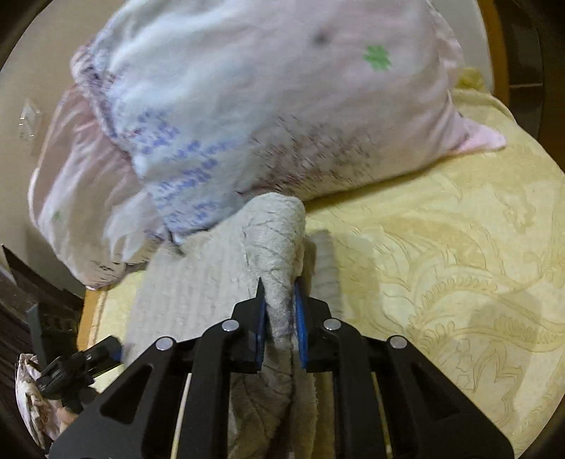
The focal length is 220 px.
how far between the point at (290, 126) and the point at (147, 172)
Give it in millimeters. Use a full sentence.
Answer: Measured point to point, the point at (290, 126) and the point at (147, 172) are 170 mm apart.
What's the camera-distance offset of the point at (171, 128) beyond the point at (241, 349)? Give it in millimeters. Use a full sentence.
Answer: Seen from the camera, the point at (171, 128) lies further off than the point at (241, 349) by about 101 mm.
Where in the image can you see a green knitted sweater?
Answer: I'd need a view that shows the green knitted sweater, and this one doesn't.
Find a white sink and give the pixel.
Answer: I can't spot any white sink.
Where in the image do you see a floral pillow, and how far from the camera (in millimeters)?
Answer: (247, 106), 149 mm
